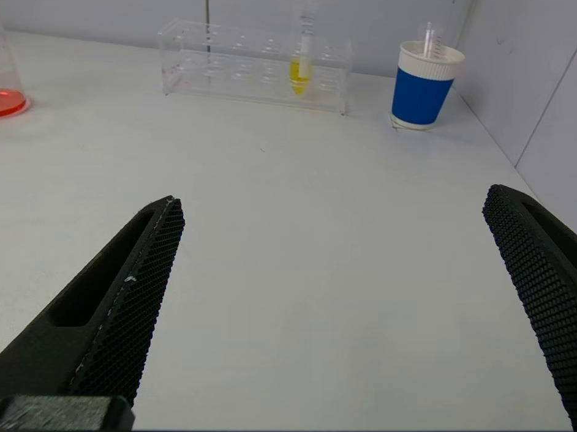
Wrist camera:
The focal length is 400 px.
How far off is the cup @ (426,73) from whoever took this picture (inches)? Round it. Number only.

18

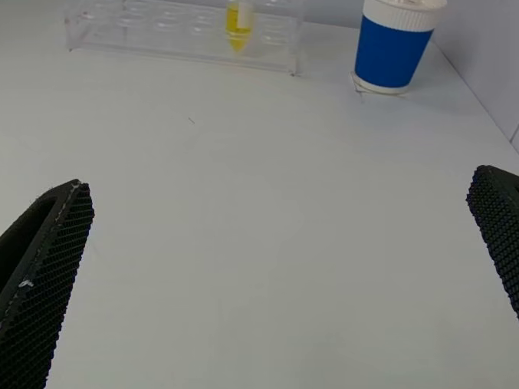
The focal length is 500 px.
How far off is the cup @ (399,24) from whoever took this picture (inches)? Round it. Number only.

18

